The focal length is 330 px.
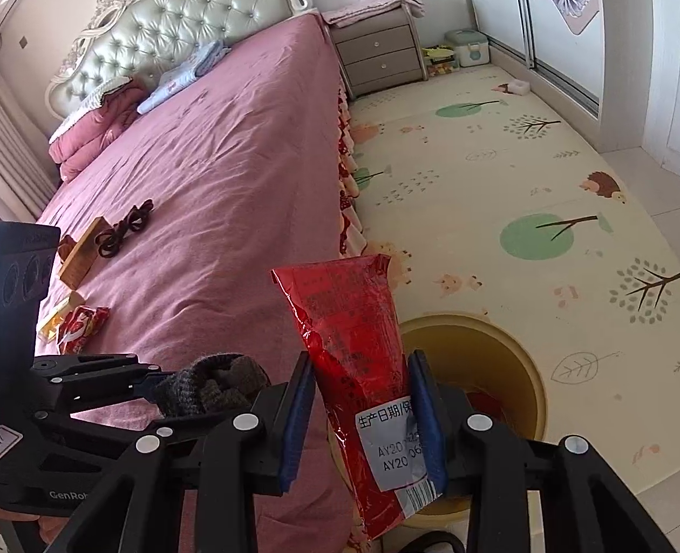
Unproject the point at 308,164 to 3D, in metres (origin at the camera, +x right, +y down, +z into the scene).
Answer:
(-0.056, -0.194, 0.554)

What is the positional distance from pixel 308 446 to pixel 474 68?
6.245ft

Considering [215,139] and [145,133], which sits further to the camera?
[145,133]

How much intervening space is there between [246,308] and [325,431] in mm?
203

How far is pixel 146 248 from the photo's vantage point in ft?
1.164

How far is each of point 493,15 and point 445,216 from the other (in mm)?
1282

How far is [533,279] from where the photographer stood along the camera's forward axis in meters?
0.695

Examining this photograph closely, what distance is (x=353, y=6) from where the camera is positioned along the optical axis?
52.80 inches

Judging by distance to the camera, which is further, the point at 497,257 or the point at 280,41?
the point at 280,41

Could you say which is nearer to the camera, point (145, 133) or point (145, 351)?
point (145, 351)

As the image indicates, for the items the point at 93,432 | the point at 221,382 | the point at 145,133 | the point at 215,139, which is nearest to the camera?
the point at 93,432

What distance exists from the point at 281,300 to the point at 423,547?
1.742 ft

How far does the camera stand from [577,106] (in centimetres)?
85.2

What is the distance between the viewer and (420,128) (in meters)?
1.217

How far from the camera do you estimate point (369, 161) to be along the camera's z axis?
118.4cm

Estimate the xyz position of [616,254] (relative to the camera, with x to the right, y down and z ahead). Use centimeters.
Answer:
(70.2, -5.9, 62.8)

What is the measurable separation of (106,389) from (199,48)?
6.736ft

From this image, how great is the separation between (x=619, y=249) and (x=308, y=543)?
0.907 metres

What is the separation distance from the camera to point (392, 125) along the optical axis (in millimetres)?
1297

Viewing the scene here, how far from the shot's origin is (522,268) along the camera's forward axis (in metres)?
0.723

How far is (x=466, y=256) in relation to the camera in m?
0.803

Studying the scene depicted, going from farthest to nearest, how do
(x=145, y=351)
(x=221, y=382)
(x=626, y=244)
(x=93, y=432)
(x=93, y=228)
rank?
(x=626, y=244)
(x=93, y=228)
(x=145, y=351)
(x=221, y=382)
(x=93, y=432)

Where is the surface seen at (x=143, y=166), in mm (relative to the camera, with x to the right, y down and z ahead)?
(-434, -240, 606)
